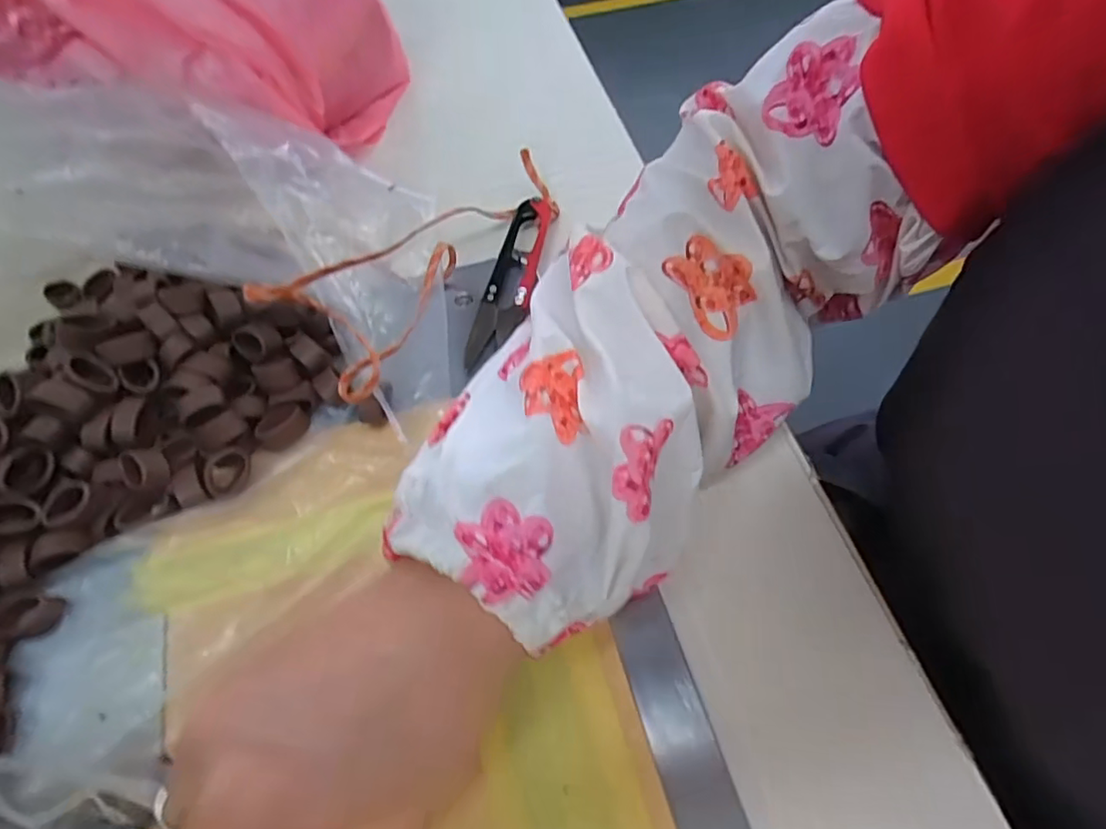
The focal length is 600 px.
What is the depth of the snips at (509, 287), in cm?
29.1
